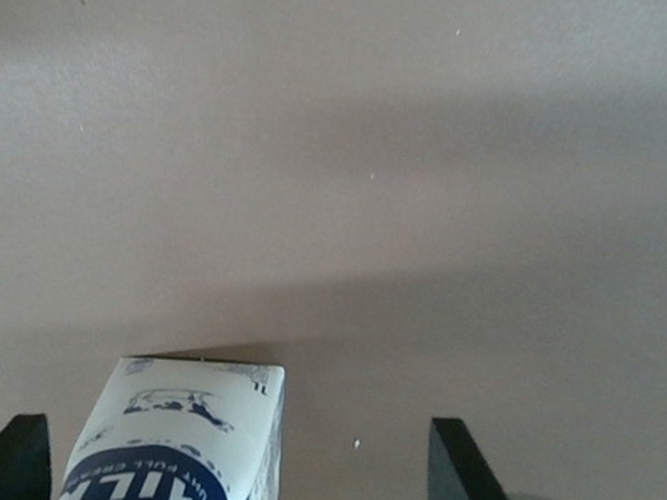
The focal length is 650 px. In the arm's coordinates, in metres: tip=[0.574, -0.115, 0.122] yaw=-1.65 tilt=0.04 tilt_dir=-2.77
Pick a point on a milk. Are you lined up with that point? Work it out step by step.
Milk: at (179, 474)
Spot straight below the gripper: (251, 312)
Gap right in the image ≈ -0.017 m
Gap up in the image ≈ -0.012 m
Image right, in the arm's axes = (cos(yaw), sin(yaw)) = (cos(-1.65), sin(-1.65)) = (-0.079, -0.997)
Image up, in the arm's axes = (-sin(yaw), cos(yaw)) = (0.997, -0.079)
Move = gap right × image right + gap up × image up = -0.017 × (-0.079, -0.997) + (-0.012) × (0.997, -0.079) = (-0.011, 0.018) m
Target = tip + move = (0.574, -0.115) + (-0.011, 0.018) = (0.563, -0.097) m
Distance to move = √((-0.011)² + 0.018²) = 0.021 m
Lined up (within 0.02 m)? 0.021 ≥ 0.02, so no
